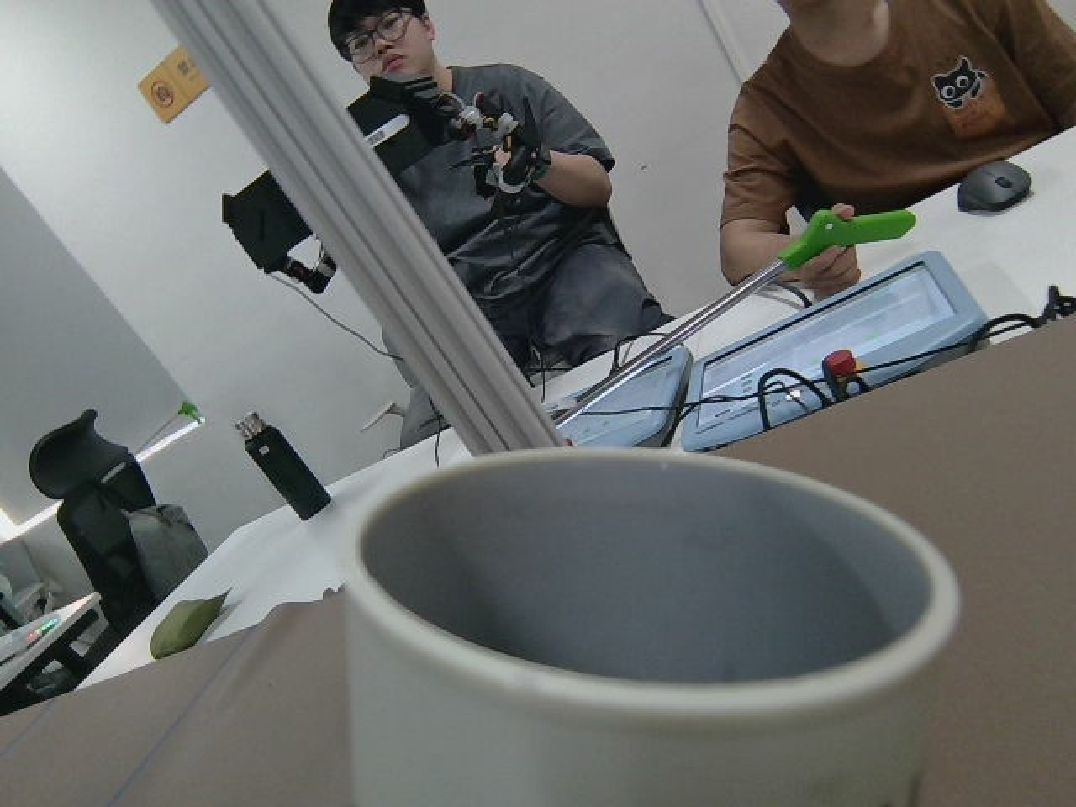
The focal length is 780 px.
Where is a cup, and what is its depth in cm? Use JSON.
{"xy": [589, 626], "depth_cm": 14.9}
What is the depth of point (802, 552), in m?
0.13
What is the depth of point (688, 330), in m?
0.96
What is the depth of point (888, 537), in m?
0.12
